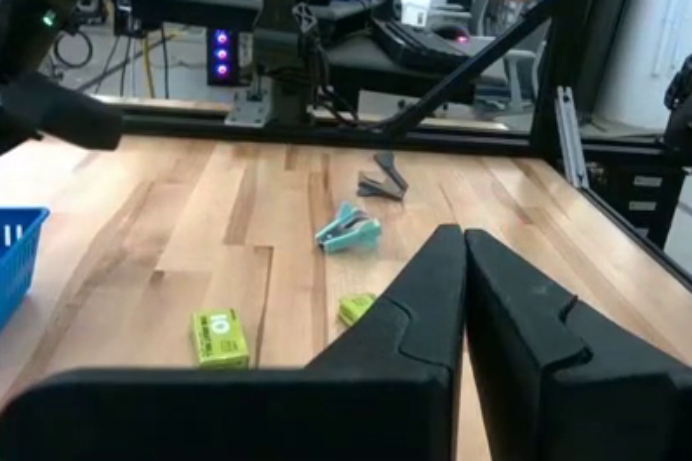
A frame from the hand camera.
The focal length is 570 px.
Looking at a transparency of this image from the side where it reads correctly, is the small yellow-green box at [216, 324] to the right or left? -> left
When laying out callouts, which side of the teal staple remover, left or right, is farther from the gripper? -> left
